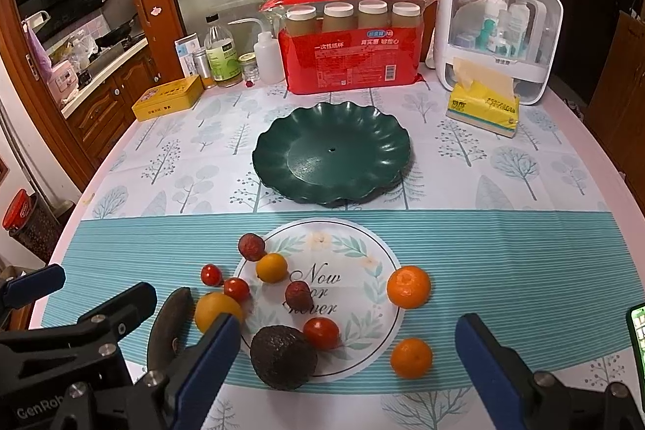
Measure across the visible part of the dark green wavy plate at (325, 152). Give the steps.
Physical size ≈ 23.8 cm
Opposite edges: (253, 163), (410, 141)
Apparent size = √((410 - 253)² + (163 - 141)²) = 159 px
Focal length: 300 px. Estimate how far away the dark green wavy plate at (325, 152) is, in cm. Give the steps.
Depth = focal length · physical size / apparent size = 300 · 23.8 / 159 = 44.9 cm
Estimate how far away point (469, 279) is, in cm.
32.7
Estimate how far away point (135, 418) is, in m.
0.05
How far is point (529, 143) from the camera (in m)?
0.47
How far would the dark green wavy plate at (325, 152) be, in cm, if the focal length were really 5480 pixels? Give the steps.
Depth = focal length · physical size / apparent size = 5480 · 23.8 / 159 = 820.3 cm
